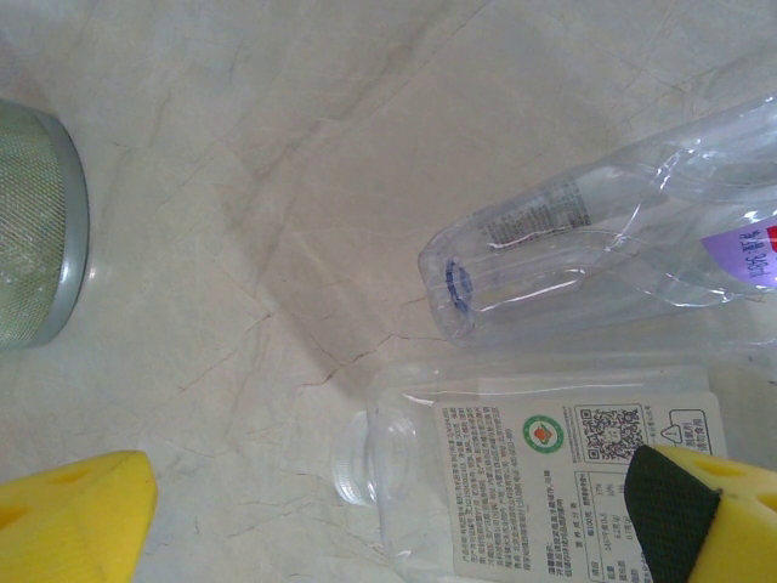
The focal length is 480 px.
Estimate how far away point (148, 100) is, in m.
0.338
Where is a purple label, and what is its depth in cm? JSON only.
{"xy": [746, 249], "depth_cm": 12.2}
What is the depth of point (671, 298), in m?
0.175
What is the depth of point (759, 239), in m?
0.120
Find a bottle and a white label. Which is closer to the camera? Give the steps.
Bottle: pixel (648, 231), depth ≈ 17.9 cm
White label: pixel (536, 464), depth ≈ 15.1 cm
Comparison: 15.1 < 17.9
Closer: white label
